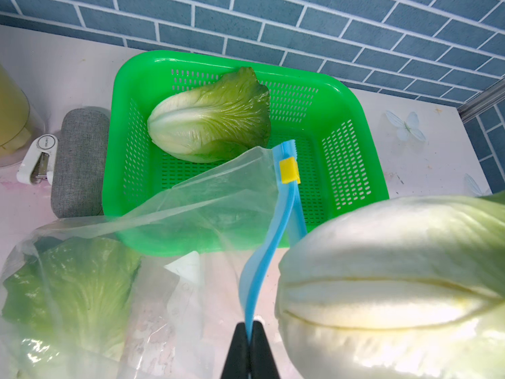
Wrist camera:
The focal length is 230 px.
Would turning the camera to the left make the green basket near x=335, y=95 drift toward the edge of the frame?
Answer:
Yes.
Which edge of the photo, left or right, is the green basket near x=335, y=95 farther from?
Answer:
Left.
